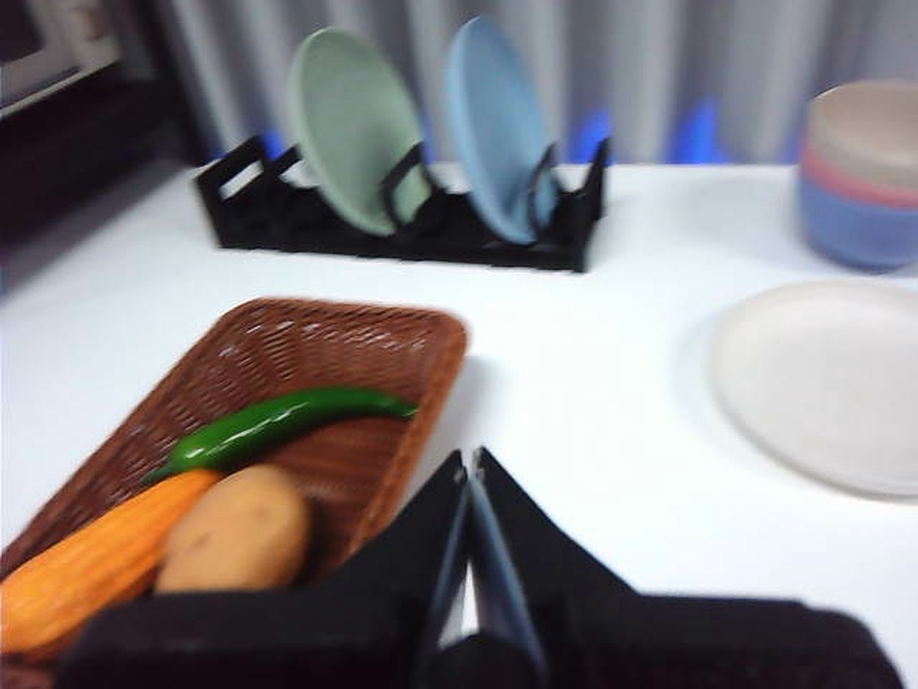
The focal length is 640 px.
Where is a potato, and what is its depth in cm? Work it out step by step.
Pixel: (244, 534)
Endpoints: (172, 529), (310, 525)
Size in the image = √((310 - 172)² + (529 - 525)²) = 138 px
Actual size ≈ 7.0 cm
Depth = focal length · actual size / size in the image = 640 · 7.0 / 138 = 32.5 cm
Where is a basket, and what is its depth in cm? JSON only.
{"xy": [273, 348], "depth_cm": 50.2}
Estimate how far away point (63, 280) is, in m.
0.70
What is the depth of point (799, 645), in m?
0.05
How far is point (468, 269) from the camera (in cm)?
63.8
